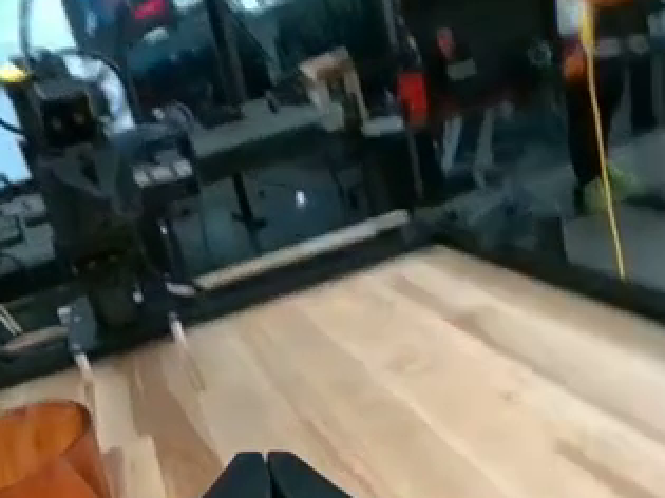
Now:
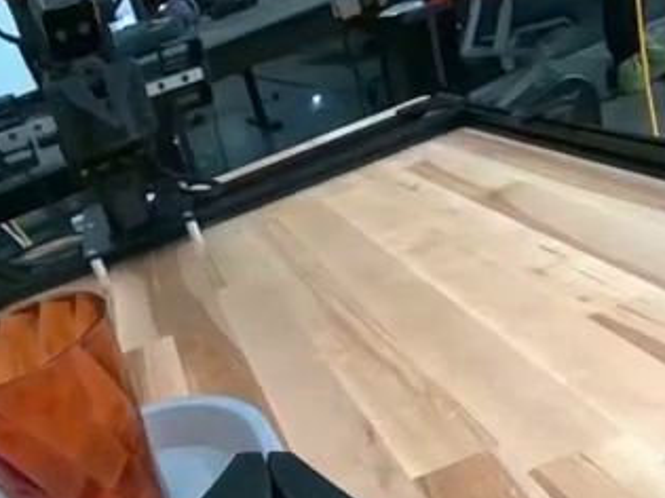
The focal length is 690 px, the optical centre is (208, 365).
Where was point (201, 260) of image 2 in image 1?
[183, 361]
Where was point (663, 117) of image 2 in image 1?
[625, 241]
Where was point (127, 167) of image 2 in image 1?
[116, 266]
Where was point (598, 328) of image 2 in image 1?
[562, 456]
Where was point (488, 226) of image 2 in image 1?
[459, 347]
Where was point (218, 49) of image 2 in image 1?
[209, 157]
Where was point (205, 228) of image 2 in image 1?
[189, 329]
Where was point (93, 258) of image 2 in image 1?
[78, 353]
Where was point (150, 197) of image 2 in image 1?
[137, 297]
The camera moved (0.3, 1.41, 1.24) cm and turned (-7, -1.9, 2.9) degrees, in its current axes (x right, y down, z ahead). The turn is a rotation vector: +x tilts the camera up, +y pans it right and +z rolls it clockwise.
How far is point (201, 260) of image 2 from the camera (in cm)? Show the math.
Match in image 1: (183, 361)
Lens distortion: small
With the camera's turn undone = (183, 361) rotated by (7, 1.9, -2.9) degrees = (203, 277)
Shift in y = 277 - 260 = 17 px
Pixels from centre = 277 - 365 = -88 px
Depth = (focal length * move down - pixels from centre * move ahead) / shift = (690 * 1.41 - (-88) * 1.24) / 17 = (972.9 - (-109.12)) / 17 = 1082.02 / 17 = 63.6 cm
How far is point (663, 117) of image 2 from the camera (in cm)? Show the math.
Match in image 1: (625, 241)
Lens distortion: too large to triangulate
Depth ~ 284.0 cm
